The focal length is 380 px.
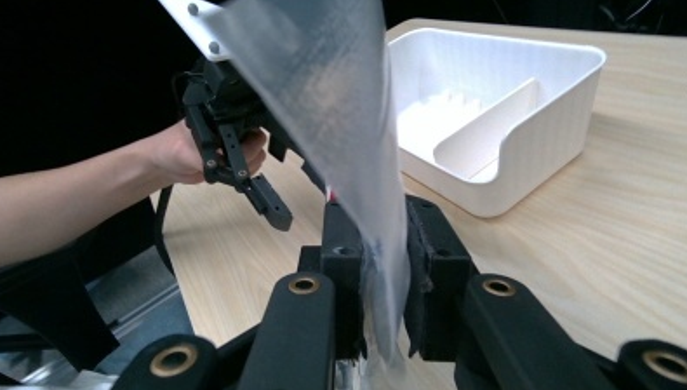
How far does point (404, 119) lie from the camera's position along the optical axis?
484 mm

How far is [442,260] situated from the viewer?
7.5cm

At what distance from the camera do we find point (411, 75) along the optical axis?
1.561ft

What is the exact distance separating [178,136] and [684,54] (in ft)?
1.723

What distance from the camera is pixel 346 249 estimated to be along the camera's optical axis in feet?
0.260

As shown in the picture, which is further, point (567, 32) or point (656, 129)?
point (567, 32)

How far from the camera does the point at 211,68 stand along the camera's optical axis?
26.3 cm

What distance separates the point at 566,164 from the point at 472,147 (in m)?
0.083

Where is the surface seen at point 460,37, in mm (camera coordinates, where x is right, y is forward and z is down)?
(125, 404, -168)

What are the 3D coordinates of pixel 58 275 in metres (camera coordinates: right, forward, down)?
(-0.365, 0.477, 0.104)

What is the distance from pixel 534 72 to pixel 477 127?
0.082m

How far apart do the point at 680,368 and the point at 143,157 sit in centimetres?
39.5

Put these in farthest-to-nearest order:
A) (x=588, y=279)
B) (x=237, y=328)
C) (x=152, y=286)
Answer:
1. (x=152, y=286)
2. (x=237, y=328)
3. (x=588, y=279)

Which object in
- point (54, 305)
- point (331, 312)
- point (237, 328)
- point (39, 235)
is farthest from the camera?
point (54, 305)

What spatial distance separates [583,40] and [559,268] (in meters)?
0.373

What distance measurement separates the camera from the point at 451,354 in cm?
8.0

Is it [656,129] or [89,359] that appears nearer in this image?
[656,129]

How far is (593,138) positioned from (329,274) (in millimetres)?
372

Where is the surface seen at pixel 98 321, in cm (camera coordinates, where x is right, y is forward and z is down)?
(-36.0, 54.8, 18.5)

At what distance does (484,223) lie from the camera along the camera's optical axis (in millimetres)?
321

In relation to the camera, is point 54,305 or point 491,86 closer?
point 491,86

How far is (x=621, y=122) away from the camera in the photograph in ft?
1.174

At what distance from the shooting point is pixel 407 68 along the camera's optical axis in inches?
18.52
